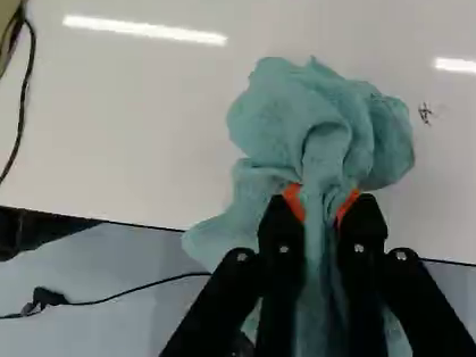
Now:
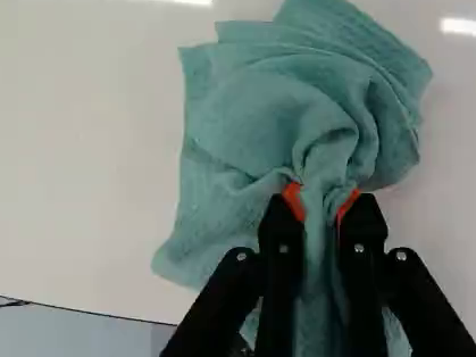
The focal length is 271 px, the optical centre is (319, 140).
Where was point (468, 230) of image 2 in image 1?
[433, 159]
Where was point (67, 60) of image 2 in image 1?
[153, 42]
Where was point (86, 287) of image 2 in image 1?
[149, 204]
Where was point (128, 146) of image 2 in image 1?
[192, 99]
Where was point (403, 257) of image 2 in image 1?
on the gripper
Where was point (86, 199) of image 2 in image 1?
[157, 137]
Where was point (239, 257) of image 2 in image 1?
on the gripper
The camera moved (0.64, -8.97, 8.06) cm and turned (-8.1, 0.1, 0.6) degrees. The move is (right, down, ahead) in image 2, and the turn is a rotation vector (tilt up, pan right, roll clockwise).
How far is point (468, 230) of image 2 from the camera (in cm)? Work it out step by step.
Match in image 1: (433, 159)
Lens distortion: small
Corrected for the turn = (433, 159) rotated by (8.1, -0.1, -0.6) degrees = (432, 119)
Disparity in y = 119 - 230 = -111 px
Pixels from centre = 119 - 140 = -21 px
Depth = (focal length · move down - pixels from centre · move ahead) / disparity = (271 · (-8.97) - (-21) · 8.06) / (-111) = (-2430.87 - (-169.26)) / (-111) = -2261.61 / (-111) = 20.4 cm
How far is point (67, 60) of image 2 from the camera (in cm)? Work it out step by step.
Match in image 1: (153, 42)
Lens distortion: too large to triangulate
Estimated depth ≈ 20.9 cm
